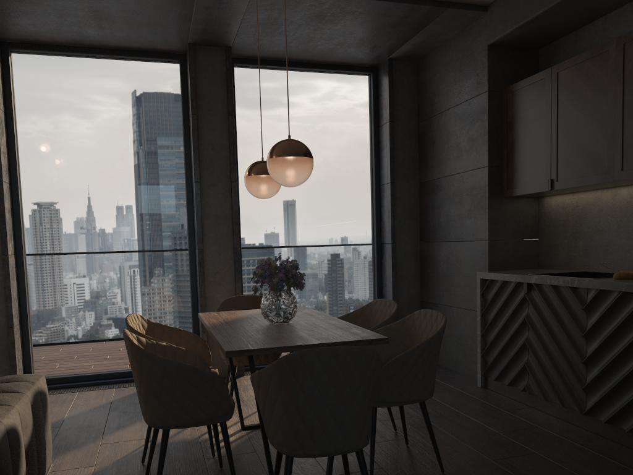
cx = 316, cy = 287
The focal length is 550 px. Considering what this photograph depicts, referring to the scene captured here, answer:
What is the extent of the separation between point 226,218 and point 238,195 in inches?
14.0

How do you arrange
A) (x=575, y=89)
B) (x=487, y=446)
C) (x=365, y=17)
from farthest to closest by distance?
(x=365, y=17) > (x=575, y=89) > (x=487, y=446)

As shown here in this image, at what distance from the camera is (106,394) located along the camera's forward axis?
15.2 ft

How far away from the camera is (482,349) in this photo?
446cm

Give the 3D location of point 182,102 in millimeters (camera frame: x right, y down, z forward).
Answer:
(-1241, -1710, 5061)

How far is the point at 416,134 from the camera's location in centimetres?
551

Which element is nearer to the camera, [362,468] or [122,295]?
[362,468]

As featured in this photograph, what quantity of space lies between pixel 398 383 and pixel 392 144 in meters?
3.30

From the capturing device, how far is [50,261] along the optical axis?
16.0 ft

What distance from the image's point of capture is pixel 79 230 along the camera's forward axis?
492cm

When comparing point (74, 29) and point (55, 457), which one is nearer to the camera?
point (55, 457)

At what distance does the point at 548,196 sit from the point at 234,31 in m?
2.93

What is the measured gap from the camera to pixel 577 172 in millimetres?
3695

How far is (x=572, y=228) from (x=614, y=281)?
1.20 meters

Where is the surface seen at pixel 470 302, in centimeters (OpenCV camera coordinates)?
(135, 13, 476)

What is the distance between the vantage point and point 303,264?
5544 mm

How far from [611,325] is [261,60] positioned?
3870 mm

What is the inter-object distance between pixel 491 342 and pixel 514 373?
0.32 metres

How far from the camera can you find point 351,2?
407cm

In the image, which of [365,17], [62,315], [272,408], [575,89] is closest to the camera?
[272,408]

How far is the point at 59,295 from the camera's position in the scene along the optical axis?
491 centimetres

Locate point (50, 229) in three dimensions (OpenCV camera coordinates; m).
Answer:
(-2.36, -0.51, 4.85)

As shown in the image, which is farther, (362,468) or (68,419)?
(68,419)
